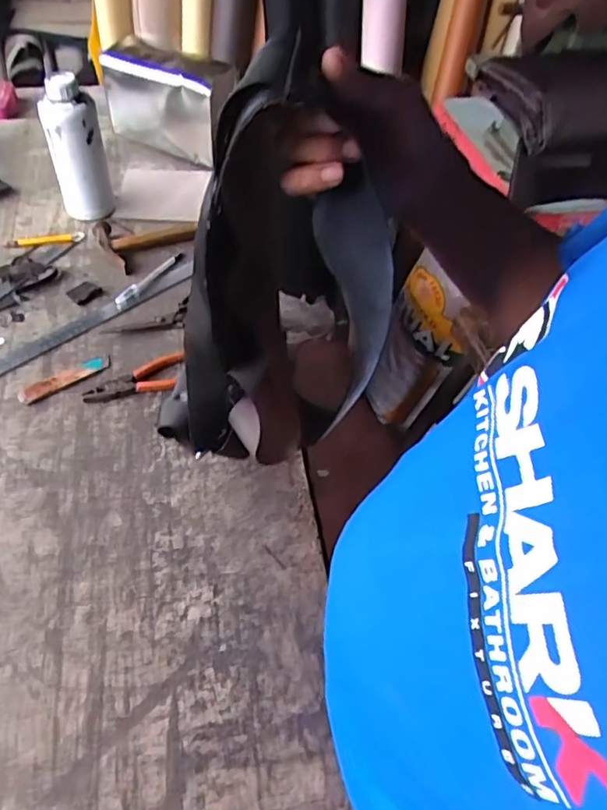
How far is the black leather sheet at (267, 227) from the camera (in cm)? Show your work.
Endpoints: (297, 33), (216, 455)
Actual span ≈ 31.5 cm
Apparent span = √((297 - 216)² + (455 - 33)²) = 430 px
Focal length ≈ 590 px
Depth = focal length · actual span / apparent span = 590 · 31.5 / 430 = 43.2 cm
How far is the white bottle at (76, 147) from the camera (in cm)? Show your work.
Endpoints: (56, 72), (98, 222)
Actual span ≈ 25.3 cm
Apparent span = √((98 - 56)² + (222 - 72)²) = 156 px
Depth = focal length · actual span / apparent span = 590 · 25.3 / 156 = 95.7 cm
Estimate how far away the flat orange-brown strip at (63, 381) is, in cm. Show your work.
Endpoints: (19, 400), (108, 358)
Actual span ≈ 13.5 cm
Apparent span = √((108 - 19)² + (400 - 358)²) = 98 px
Depth = focal length · actual span / apparent span = 590 · 13.5 / 98 = 81.3 cm
